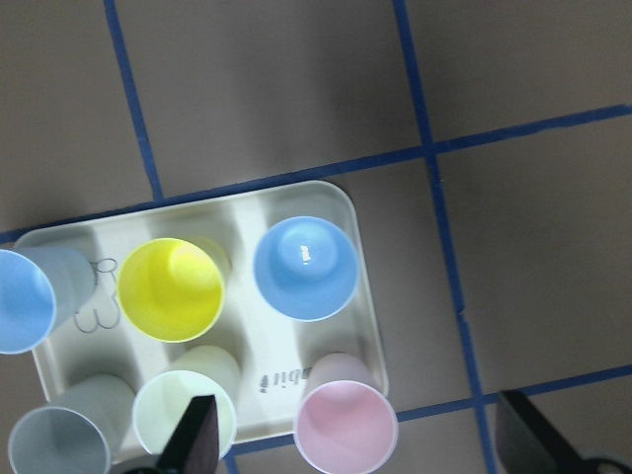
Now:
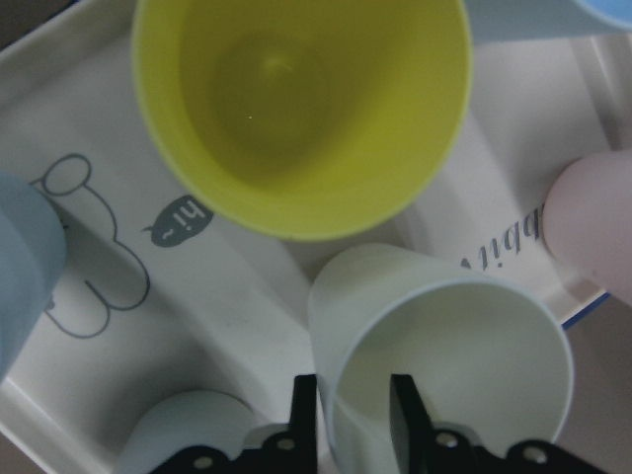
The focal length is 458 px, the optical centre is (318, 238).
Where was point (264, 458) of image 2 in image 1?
on the gripper
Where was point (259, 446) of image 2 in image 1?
on the gripper
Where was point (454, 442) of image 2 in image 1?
on the gripper
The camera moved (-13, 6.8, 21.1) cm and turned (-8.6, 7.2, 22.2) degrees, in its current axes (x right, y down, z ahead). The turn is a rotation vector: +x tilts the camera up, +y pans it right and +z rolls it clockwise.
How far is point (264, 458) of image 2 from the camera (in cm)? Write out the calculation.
Same point in image 1: it moves with the camera, so can't triangulate
Depth ≈ 10.9 cm
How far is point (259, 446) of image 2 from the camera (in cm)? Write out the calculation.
Same point in image 1: it moves with the camera, so can't triangulate
Depth ≈ 11.4 cm
